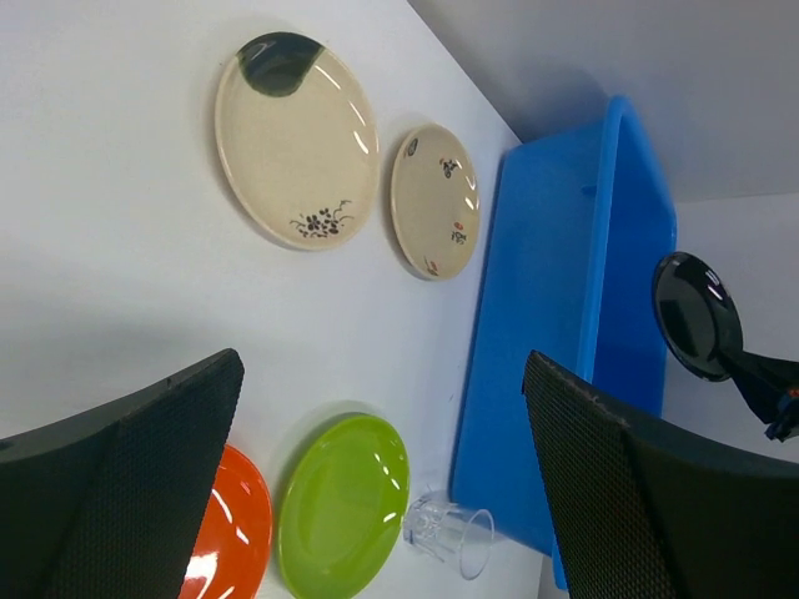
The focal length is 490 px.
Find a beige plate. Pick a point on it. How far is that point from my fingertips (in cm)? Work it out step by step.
Where the fingertips would meet: at (379, 359), depth ≈ 14.9 cm
Beige plate: at (433, 181), depth ≈ 49.5 cm
Ahead = object depth − fingertip depth = 49.5 − 14.9 = 34.6 cm
Right of the fingertips ≈ 4.1 cm
Down from the fingertips ≈ -14.0 cm
Distance = √(ahead² + right² + down²) = √(34.6² + 4.1² + (-14.0)²) = 37.5 cm
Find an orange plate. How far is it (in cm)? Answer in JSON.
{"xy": [226, 568], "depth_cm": 31.6}
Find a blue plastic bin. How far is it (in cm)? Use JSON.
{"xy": [583, 227], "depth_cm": 49.6}
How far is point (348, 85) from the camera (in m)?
0.383
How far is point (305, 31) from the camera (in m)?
0.362
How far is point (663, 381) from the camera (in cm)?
72.9
